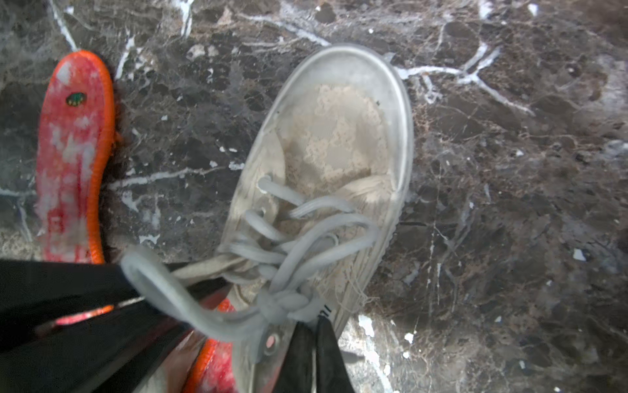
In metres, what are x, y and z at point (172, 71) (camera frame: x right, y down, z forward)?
(-0.119, -0.105, 0.190)

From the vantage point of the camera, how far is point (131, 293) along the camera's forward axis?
82 mm

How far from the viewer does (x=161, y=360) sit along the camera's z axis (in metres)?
0.095

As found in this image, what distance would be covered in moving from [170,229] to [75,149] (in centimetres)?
9.5

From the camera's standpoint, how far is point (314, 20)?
176 mm

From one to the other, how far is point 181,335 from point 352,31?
21.3cm

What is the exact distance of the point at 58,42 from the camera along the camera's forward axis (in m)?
0.209

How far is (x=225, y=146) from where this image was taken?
0.177m

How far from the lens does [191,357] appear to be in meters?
0.162

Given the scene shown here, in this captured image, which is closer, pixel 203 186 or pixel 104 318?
pixel 104 318

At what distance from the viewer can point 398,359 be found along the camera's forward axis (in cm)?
14.7

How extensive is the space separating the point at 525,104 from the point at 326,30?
0.150m

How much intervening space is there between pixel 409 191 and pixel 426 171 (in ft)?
0.057

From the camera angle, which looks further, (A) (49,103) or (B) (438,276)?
(A) (49,103)

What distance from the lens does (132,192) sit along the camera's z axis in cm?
18.5

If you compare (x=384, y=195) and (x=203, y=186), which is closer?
(x=384, y=195)

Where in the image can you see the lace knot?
(282, 306)

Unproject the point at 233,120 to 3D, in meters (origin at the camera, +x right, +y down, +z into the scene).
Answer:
(-0.062, -0.061, 0.178)
